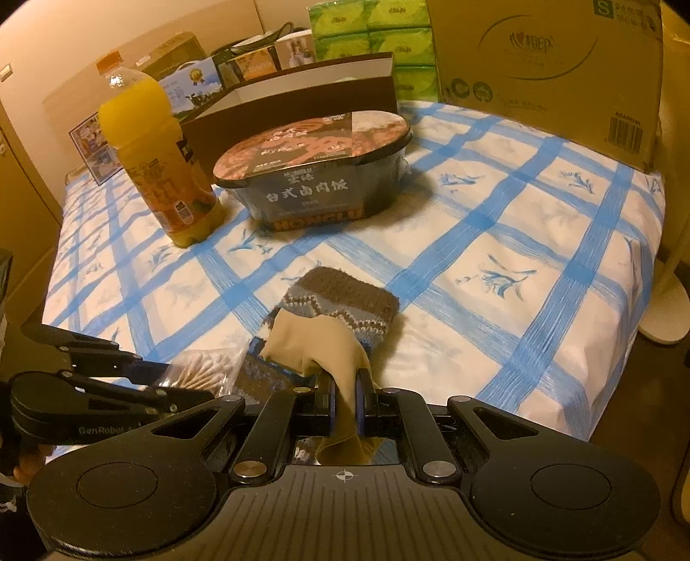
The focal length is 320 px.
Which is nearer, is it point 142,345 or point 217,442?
point 217,442

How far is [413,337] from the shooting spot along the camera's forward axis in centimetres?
23.3

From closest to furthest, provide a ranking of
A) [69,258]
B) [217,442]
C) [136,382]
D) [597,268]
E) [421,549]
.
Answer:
[421,549]
[217,442]
[136,382]
[597,268]
[69,258]

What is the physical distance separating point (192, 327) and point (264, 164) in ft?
0.555

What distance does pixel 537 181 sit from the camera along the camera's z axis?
319 mm

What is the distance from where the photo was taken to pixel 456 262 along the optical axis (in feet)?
0.881

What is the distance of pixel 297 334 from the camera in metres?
0.155

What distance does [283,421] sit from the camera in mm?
77

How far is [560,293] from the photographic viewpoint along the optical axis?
0.222 meters

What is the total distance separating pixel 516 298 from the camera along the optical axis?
231mm

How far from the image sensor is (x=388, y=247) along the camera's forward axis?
299mm

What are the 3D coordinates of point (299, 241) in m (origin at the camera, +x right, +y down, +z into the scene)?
(-0.046, -0.060, 0.331)

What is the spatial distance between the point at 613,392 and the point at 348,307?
10.75 inches

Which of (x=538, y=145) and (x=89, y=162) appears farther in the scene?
(x=89, y=162)

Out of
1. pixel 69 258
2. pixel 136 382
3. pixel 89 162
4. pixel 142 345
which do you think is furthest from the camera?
pixel 89 162

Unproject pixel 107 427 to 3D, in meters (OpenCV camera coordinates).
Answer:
(-0.117, 0.064, 0.118)

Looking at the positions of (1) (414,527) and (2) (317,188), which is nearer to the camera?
(1) (414,527)

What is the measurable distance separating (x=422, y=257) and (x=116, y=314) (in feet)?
1.175

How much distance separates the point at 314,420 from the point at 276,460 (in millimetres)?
32

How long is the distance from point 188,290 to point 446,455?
1.073 feet

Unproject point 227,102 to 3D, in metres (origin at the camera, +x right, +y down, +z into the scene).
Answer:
(-0.236, -0.396, 0.534)

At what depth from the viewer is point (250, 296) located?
294mm

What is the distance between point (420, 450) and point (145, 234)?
519 mm
